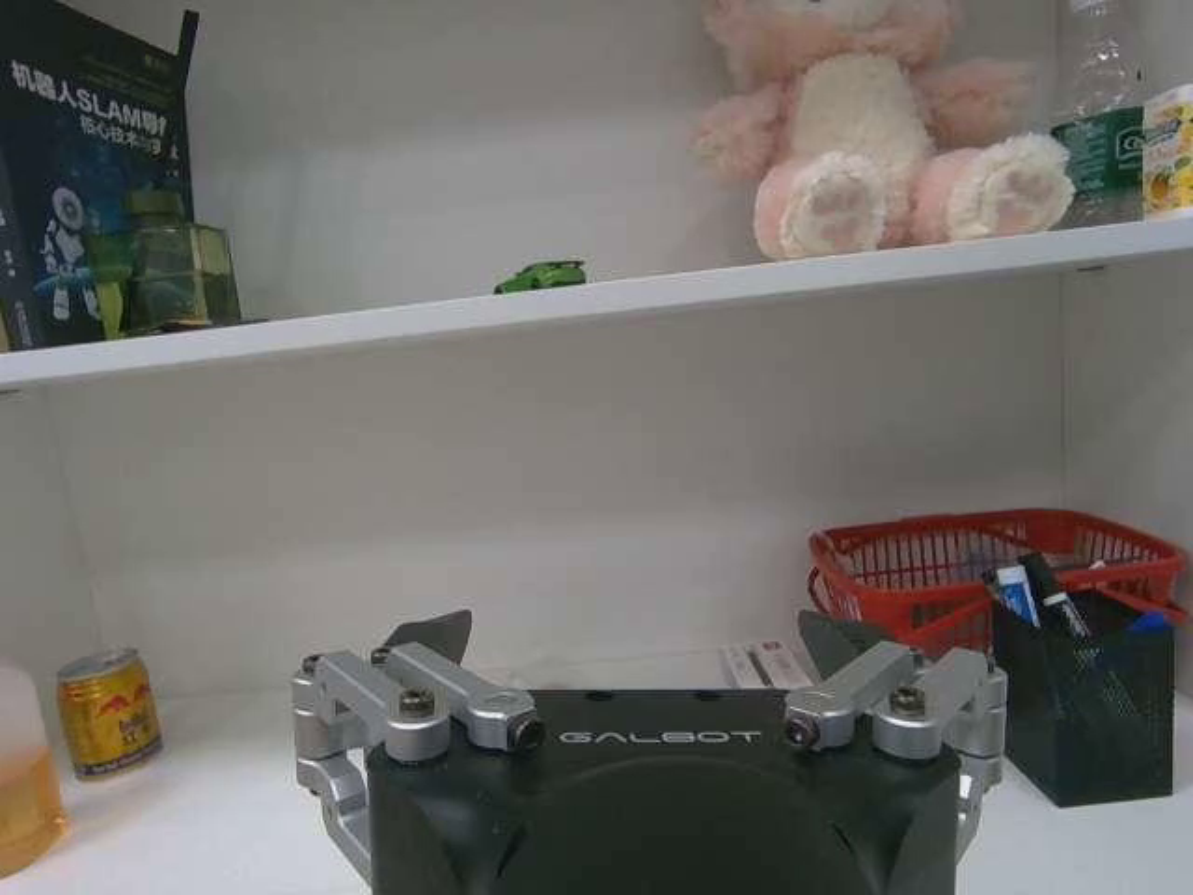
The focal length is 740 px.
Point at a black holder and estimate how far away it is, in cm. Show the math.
Position in the image: (1082, 700)
Edge pixels: (1078, 594), (1101, 802)
Apparent size = sqrt((1101 - 1078)^2 + (802 - 594)^2) = 209 px
Physical size: about 12.8 cm
Distance from the camera = focal length * physical size / apparent size = 740 * 12.8 / 209 = 45.3 cm
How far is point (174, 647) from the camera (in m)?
0.738
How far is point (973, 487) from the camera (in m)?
0.681
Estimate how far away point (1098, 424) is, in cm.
61.9
